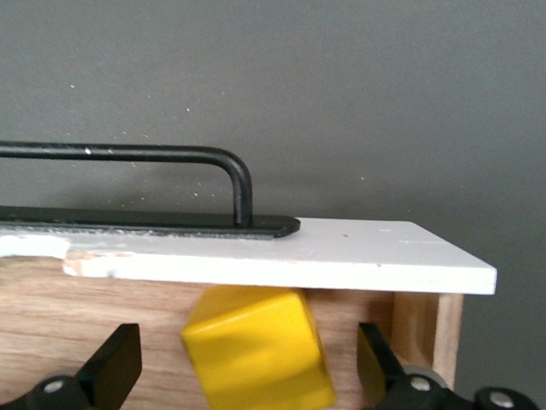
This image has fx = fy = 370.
(1) Tell me the distance between the block at column 259, row 361 and the surface at column 408, row 252. (in cm) Roughly is fine. Number only.
Solution: 7
(2) what is the distance from camera to the surface at column 21, row 168 minus the distance to the surface at column 371, row 278
(in cm) Roughly is fine. Number only.
Solution: 18
(3) camera to the block at column 259, row 361 distance pls
(in cm) Roughly is fine. Number only.
Solution: 14
(4) What's the straight distance from the surface at column 46, row 306 over to the surface at column 402, row 206, in cm? Roughly is fine. Number only.
Solution: 26
(5) Tell me how far into the scene the surface at column 160, row 3 sits, measured from the camera. (in cm) Roughly is fine. Number only.
Solution: 28
(6) distance camera the surface at column 408, row 252
(in cm) Roughly is fine. Number only.
Solution: 13
(7) Which sits in front relative to the camera, the surface at column 46, row 306 or the surface at column 352, row 217?
Solution: surface at column 46, row 306
